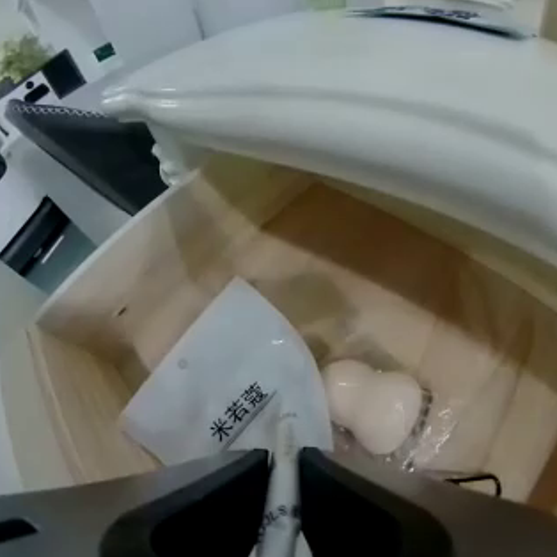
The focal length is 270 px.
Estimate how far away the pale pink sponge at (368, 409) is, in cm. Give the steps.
Physical size ≈ 3.9 cm
Opposite edges: (359, 442), (379, 370)
Apparent size = √((379 - 359)² + (442 - 370)²) = 75 px
Depth = focal length · physical size / apparent size = 270 · 3.9 / 75 = 14.0 cm
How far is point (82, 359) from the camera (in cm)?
15.8
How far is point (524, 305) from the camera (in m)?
0.15
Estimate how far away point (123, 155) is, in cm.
27.4
